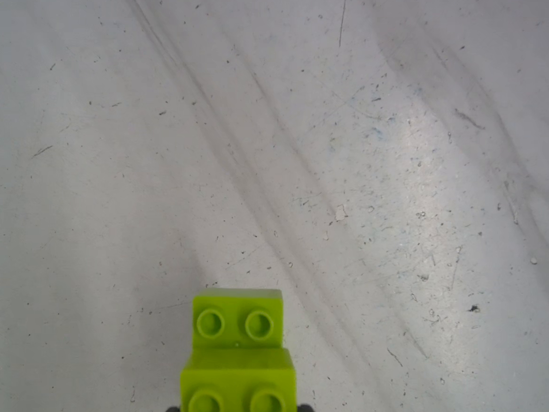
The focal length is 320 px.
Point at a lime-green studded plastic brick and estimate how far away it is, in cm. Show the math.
Pixel: (239, 378)
Edge pixels: (181, 405), (295, 404)
Span in pixels = √((295 - 181)² + (405 - 404)²) = 114 px
Actual span ≈ 3.0 cm
Depth = focal length × actual span / span in pixels = 320 × 3.0 / 114 = 8.4 cm
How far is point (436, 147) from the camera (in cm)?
18.7
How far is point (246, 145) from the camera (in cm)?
19.6
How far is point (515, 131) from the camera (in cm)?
18.4
